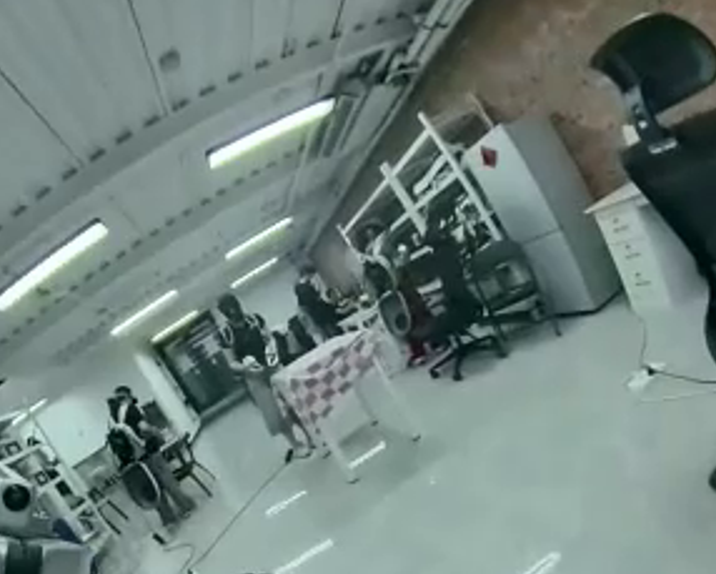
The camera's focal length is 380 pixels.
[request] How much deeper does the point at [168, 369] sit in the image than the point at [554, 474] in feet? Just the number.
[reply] 8.2
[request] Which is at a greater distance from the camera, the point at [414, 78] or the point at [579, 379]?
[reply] point at [414, 78]
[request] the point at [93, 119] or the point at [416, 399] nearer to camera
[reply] point at [93, 119]
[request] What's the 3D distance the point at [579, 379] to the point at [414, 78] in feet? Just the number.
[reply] 9.5
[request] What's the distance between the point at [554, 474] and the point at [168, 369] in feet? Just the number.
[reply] 12.6
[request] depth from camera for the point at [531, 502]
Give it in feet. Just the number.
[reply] 4.1
